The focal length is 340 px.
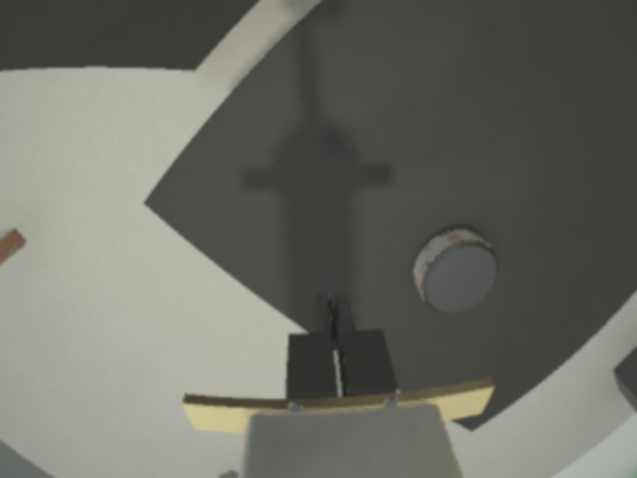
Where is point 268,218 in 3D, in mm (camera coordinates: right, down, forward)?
(-46, -19, 314)

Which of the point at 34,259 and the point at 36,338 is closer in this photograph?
the point at 34,259

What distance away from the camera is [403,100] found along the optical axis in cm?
27.2

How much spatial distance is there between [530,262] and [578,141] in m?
0.15

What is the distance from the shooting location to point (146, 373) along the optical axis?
4.855ft

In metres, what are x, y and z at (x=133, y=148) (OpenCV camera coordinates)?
(-0.625, -0.295, 1.014)

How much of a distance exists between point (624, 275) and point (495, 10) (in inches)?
17.46

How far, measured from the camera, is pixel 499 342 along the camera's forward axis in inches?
16.08

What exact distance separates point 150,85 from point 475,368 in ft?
3.70

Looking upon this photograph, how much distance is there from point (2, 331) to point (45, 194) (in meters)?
1.14

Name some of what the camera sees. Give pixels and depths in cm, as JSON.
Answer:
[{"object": "can", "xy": [455, 270], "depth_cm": 30.9}]

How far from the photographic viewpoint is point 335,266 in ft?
1.11

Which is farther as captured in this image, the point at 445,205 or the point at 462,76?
the point at 445,205

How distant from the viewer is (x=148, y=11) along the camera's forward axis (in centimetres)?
41.8

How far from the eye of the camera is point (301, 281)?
346 millimetres

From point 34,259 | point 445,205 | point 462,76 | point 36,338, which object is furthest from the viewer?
point 36,338

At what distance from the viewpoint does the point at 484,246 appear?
30.2 centimetres

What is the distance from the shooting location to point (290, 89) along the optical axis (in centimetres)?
26.4
